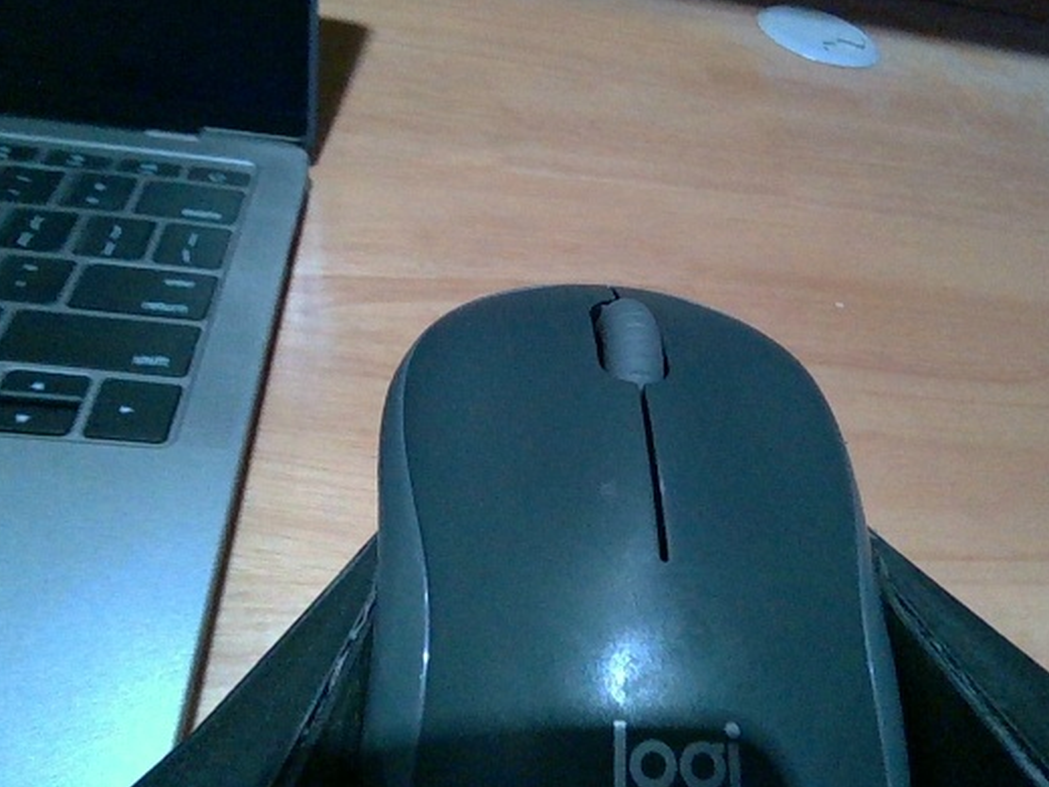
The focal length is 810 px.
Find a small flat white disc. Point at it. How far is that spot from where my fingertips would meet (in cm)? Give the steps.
Where the fingertips would meet: at (612, 557), depth ~ 10.0 cm
Small flat white disc: at (816, 35), depth ~ 44.4 cm
Forward = object depth - fingertip depth = 44.4 - 10.0 = 34.4 cm
Right of the fingertips ~ 14.0 cm
Down from the fingertips ~ -21.2 cm
Total distance = sqrt(forward**2 + right**2 + down**2) = sqrt(34.4**2 + 14.0**2 + (-21.2)**2) = 42.8 cm
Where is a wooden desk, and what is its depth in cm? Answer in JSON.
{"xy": [751, 225], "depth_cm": 29.9}
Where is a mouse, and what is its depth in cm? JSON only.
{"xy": [630, 570], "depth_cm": 7.6}
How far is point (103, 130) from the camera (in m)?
0.250
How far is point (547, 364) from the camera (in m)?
0.093
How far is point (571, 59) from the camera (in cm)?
36.7
